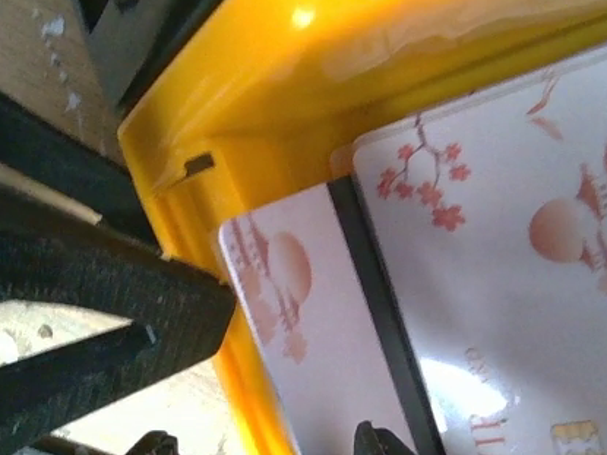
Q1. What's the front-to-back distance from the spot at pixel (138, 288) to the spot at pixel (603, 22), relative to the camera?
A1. I'd say 1.4 inches.

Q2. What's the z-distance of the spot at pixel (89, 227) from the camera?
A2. Roughly 3.1 inches from the viewpoint.

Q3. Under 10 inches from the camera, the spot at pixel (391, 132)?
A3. yep

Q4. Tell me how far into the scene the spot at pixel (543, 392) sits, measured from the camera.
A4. 4.7 inches.

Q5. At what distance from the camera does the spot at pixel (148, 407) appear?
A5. I'd estimate 5.8 inches.

